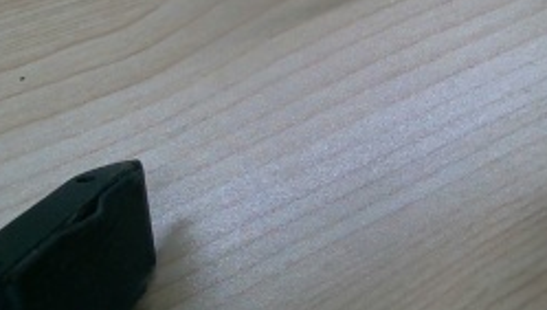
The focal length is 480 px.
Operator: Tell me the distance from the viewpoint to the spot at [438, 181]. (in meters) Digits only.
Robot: 0.103
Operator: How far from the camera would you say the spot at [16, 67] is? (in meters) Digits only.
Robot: 0.129
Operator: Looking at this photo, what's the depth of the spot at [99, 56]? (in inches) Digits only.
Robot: 5.0
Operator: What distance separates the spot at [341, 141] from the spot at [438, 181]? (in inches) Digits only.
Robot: 0.9
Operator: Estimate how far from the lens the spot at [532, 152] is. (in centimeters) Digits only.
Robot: 10.3
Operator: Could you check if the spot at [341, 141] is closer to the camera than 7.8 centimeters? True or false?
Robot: false
